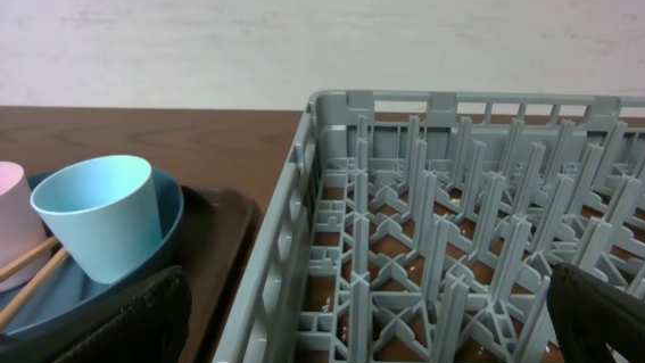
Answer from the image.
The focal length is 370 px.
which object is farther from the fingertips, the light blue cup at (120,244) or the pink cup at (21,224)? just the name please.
the pink cup

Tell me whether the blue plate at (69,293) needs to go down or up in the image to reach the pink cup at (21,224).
up

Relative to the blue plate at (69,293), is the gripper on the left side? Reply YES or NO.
NO

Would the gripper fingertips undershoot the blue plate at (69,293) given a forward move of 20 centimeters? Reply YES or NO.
NO

